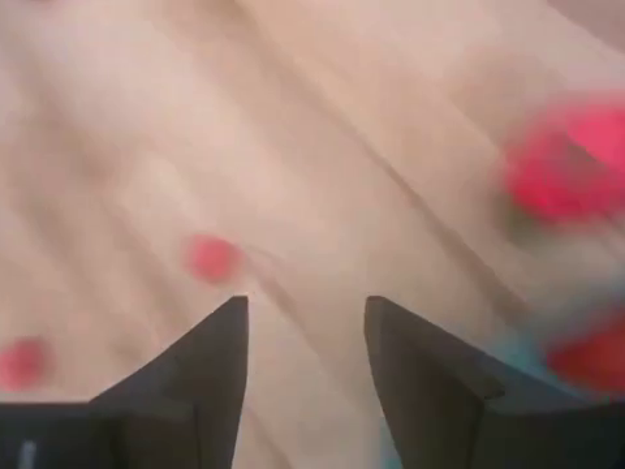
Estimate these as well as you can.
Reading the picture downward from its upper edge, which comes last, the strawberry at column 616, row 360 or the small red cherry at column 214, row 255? the strawberry
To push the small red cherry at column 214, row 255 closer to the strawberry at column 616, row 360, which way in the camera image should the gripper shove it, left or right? right
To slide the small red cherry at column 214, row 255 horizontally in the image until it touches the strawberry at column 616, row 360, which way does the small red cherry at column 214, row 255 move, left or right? right
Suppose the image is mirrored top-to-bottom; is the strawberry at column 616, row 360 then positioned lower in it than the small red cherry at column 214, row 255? no
